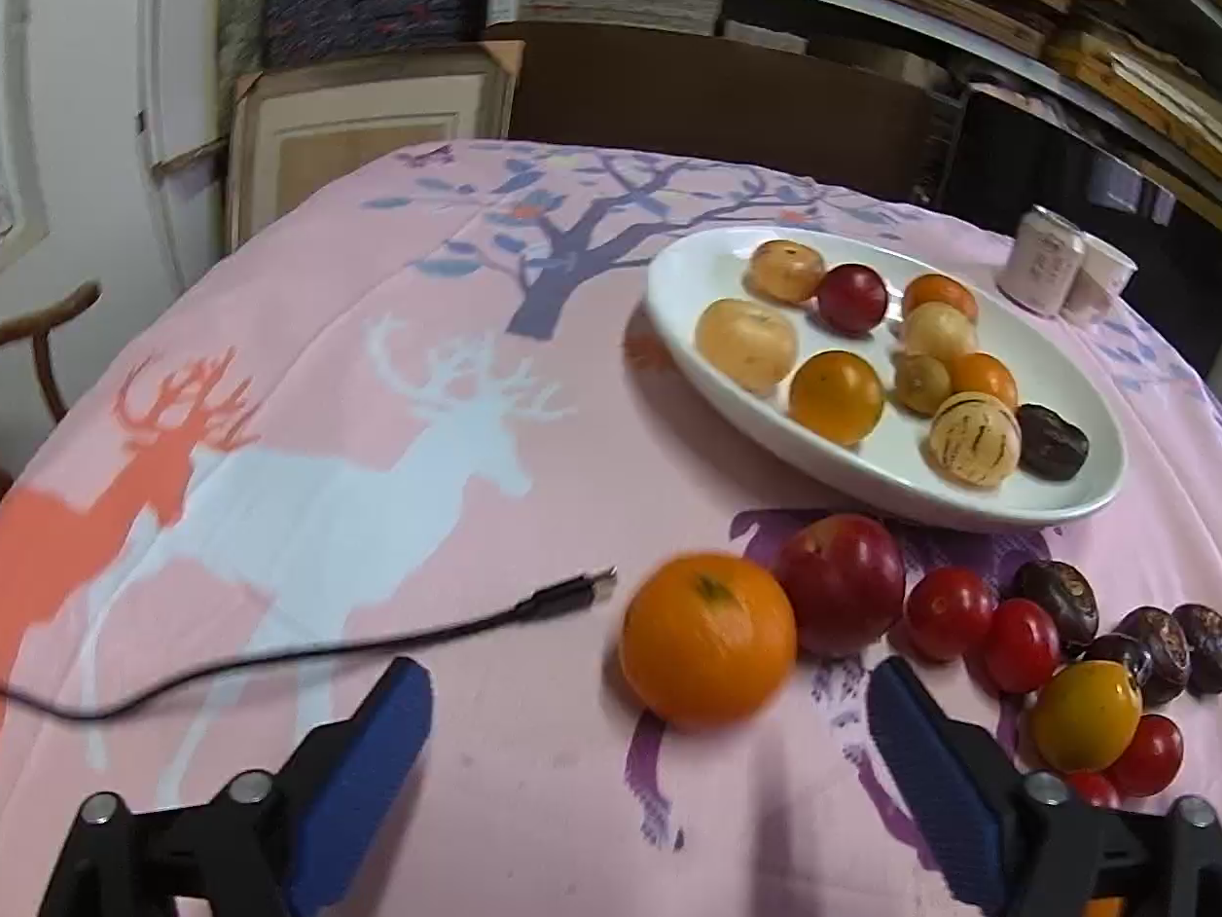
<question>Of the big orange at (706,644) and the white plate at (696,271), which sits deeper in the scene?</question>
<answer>white plate</answer>
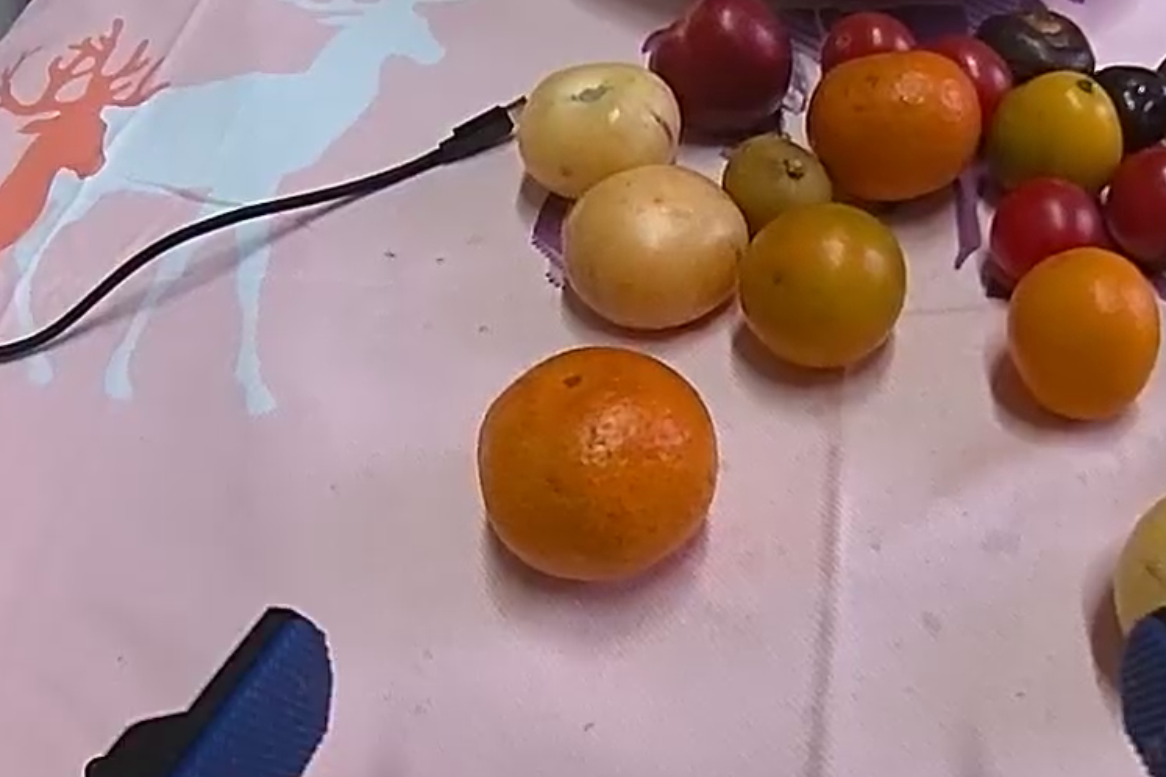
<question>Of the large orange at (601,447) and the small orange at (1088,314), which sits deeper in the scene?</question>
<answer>small orange</answer>
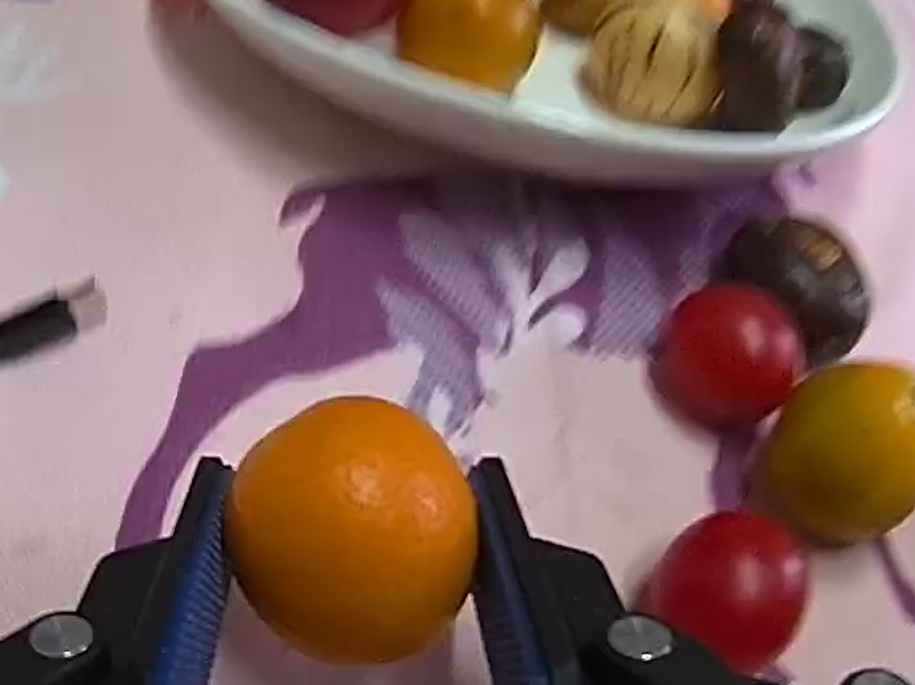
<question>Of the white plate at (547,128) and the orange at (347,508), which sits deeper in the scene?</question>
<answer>white plate</answer>
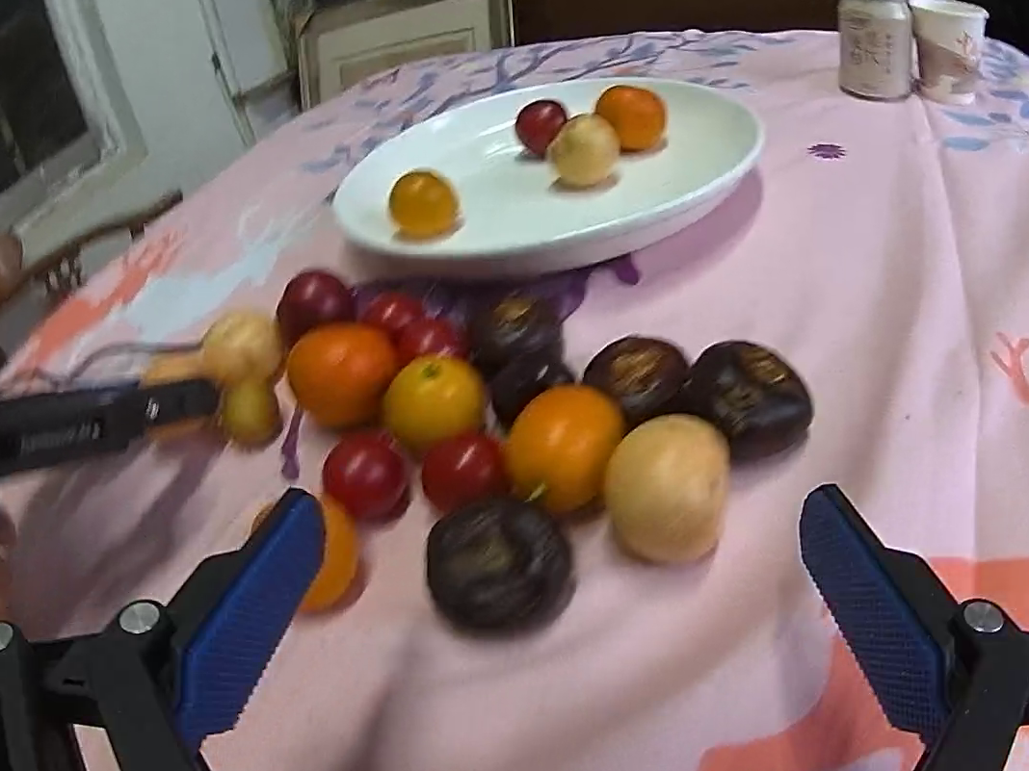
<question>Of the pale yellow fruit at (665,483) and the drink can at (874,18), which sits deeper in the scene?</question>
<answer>drink can</answer>
